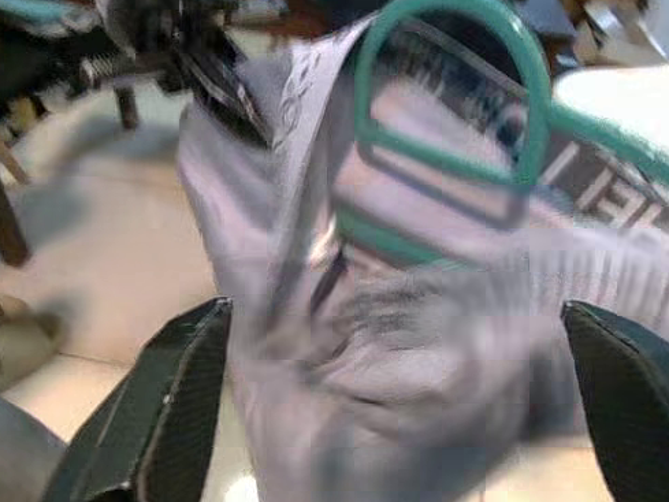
The distance of the surface at (612, 473) from the surface at (193, 499) is about 7 centimeters.
The depth of the surface at (186, 393) is 8 centimeters.
For the surface at (623, 439) versus the surface at (110, 497), closer to the camera is the surface at (110, 497).
Between the surface at (193, 499) and the surface at (11, 234), the one more in the foreground is the surface at (193, 499).
